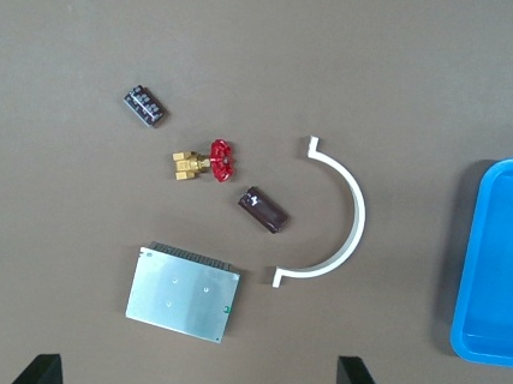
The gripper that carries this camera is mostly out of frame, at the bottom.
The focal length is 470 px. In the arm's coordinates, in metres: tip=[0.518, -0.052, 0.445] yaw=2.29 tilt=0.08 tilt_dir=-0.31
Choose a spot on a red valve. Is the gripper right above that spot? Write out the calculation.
Red valve: at (220, 157)
Where the gripper would land: (243, 208)
Error right in the picture ≈ -0.025 m
Error up in the picture ≈ 0.068 m
Picture right, in the arm's axes = (cos(yaw), sin(yaw)) = (cos(2.29), sin(2.29)) = (-0.659, 0.752)
Picture up, in the arm's axes = (-sin(yaw), cos(yaw)) = (-0.752, -0.659)
Move = error right · picture right + error up · picture up = -0.025 · (-0.659, 0.752) + 0.068 · (-0.752, -0.659) = (-0.035, -0.064) m
Goal = tip + move = (0.518, -0.052) + (-0.035, -0.064) = (0.483, -0.116) m
Distance to move = √((-0.035)² + (-0.064)²) = 0.073 m
Lined up (within 0.02 m)? 0.073 ≥ 0.02, so no
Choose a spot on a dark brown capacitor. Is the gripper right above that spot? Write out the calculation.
Dark brown capacitor: at (255, 201)
Where the gripper would land: (243, 208)
Error right in the picture ≈ 0.015 m
Error up in the picture ≈ 0.013 m
Picture right, in the arm's axes = (cos(yaw), sin(yaw)) = (cos(2.29), sin(2.29)) = (-0.659, 0.752)
Picture up, in the arm's axes = (-sin(yaw), cos(yaw)) = (-0.752, -0.659)
Move = error right · picture right + error up · picture up = 0.015 · (-0.659, 0.752) + 0.013 · (-0.752, -0.659) = (-0.020, 0.003) m
Goal = tip + move = (0.518, -0.052) + (-0.020, 0.003) = (0.498, -0.049) m
Distance to move = √((-0.020)² + 0.003²) = 0.02022 m
Lined up (within 0.02 m)? 0.02022 ≥ 0.02, so no
